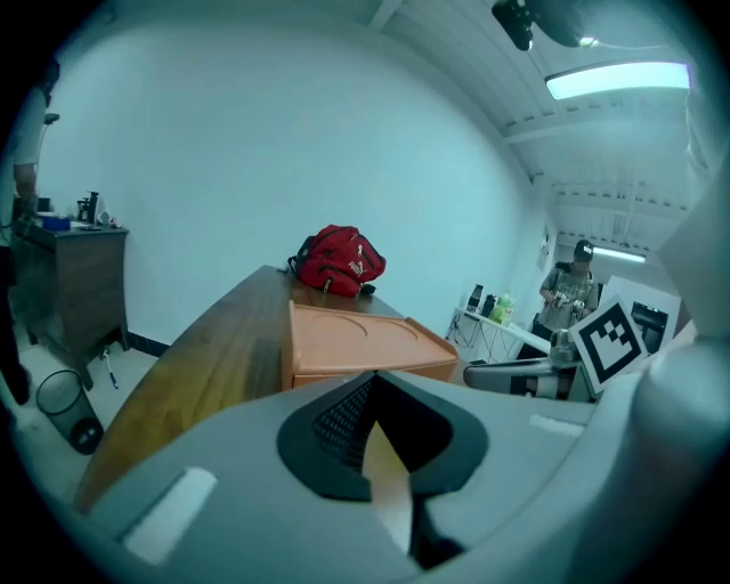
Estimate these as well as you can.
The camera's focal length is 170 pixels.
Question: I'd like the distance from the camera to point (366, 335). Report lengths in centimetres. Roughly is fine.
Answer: About 24 cm

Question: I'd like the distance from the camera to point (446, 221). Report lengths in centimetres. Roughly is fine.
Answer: About 116 cm

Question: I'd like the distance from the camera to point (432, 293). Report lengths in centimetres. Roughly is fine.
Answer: About 128 cm

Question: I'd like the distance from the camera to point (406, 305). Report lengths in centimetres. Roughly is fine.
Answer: About 120 cm

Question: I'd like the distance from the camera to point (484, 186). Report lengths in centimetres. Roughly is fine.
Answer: About 123 cm

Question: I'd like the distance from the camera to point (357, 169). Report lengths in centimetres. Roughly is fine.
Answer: About 83 cm

